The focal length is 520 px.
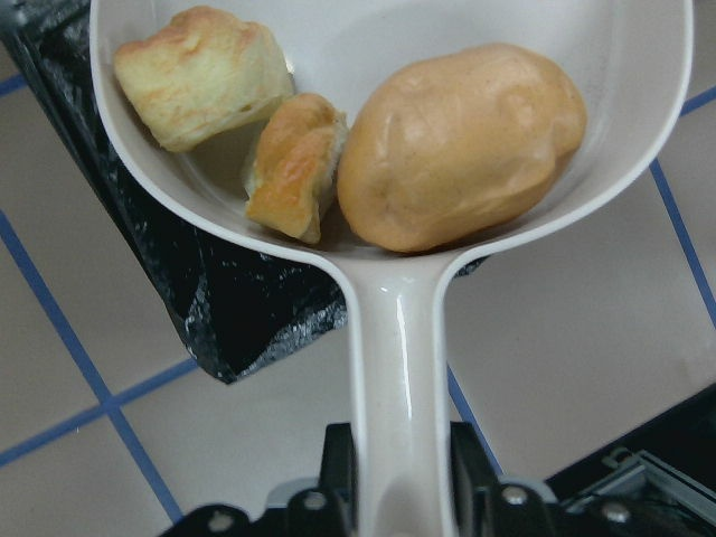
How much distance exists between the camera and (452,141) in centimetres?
17.3

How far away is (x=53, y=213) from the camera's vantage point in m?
0.368

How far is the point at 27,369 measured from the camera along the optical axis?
382 mm

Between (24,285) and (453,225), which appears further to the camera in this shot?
(24,285)

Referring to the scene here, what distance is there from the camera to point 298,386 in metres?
0.417

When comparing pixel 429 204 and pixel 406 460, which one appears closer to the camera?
pixel 406 460

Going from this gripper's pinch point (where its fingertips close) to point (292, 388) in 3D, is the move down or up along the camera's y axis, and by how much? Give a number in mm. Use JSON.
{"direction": "down", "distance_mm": 39}

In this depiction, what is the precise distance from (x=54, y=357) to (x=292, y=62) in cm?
29.0

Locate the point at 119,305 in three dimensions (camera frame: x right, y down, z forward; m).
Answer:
(-0.179, 0.028, 0.385)

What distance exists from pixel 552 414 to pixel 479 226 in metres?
0.329

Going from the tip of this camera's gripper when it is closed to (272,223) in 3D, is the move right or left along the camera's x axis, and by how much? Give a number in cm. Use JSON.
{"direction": "left", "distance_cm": 4.6}

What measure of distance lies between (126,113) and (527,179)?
0.155m

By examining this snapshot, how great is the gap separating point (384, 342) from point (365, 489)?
0.137 feet

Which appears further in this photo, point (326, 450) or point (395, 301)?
point (395, 301)

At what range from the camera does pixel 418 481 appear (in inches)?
5.67

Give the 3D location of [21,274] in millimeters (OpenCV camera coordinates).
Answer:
(-242, 4, 371)

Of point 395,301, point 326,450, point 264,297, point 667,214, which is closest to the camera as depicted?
point 326,450

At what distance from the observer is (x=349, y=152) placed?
0.187 m

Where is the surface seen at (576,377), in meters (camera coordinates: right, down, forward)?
(0.189, 0.095, 0.454)

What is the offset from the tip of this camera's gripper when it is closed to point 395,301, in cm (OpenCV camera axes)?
(-0.1, -4.7, 0.2)

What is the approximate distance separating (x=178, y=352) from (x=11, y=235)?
14.2 cm

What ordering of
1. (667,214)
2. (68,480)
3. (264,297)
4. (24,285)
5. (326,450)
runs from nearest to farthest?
(326,450) < (264,297) < (24,285) < (68,480) < (667,214)

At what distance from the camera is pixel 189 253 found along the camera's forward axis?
33.2 centimetres

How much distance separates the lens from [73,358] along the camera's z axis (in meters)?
0.386

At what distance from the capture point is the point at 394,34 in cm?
23.4

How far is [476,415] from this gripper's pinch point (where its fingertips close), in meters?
0.306

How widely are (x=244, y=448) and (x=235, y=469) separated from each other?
1.9cm
